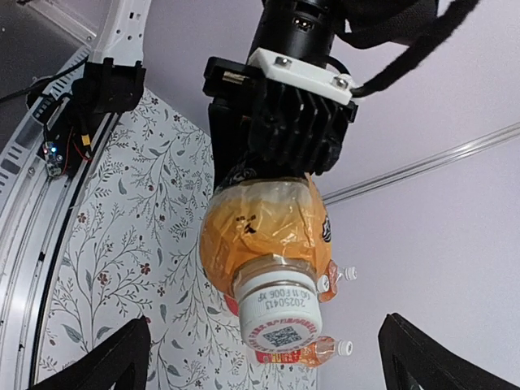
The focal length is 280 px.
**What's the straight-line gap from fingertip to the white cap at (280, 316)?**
The white cap at (280, 316) sits 22 millimeters from the gripper's fingertips.

